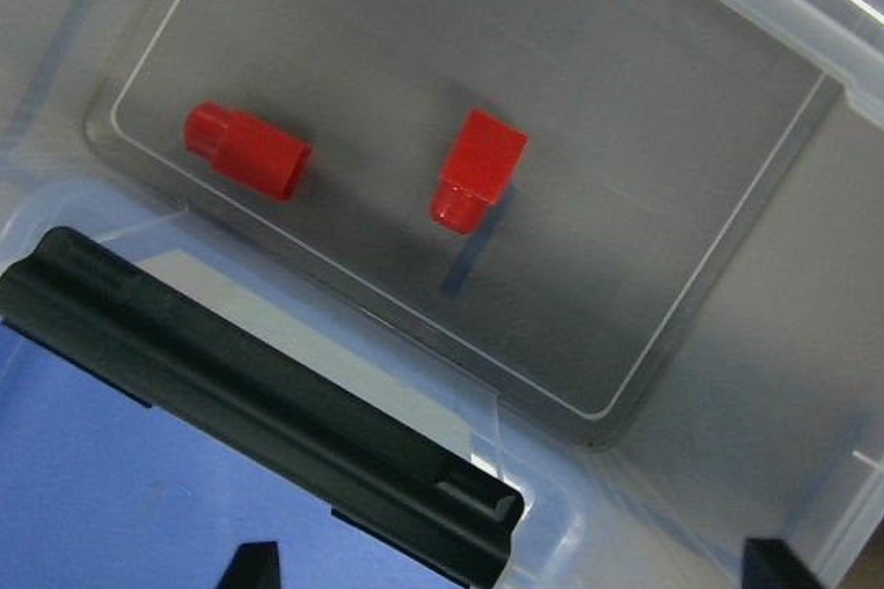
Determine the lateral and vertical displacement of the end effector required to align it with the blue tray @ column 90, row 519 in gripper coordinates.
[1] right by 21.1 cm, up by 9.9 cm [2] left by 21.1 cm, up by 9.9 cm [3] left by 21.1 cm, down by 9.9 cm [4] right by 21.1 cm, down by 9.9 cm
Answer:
[3]
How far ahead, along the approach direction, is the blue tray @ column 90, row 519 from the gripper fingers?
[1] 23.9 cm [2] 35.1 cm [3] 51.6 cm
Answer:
[1]
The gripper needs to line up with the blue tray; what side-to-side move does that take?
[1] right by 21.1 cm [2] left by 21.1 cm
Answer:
[2]
